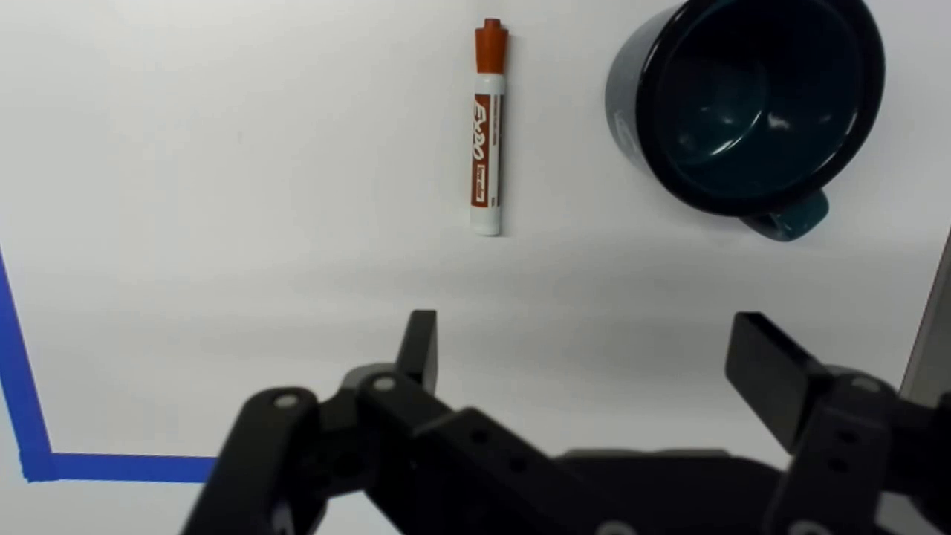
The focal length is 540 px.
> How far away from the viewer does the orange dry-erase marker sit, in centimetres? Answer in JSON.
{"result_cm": 29.6}
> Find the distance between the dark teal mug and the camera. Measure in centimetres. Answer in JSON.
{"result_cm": 30.5}
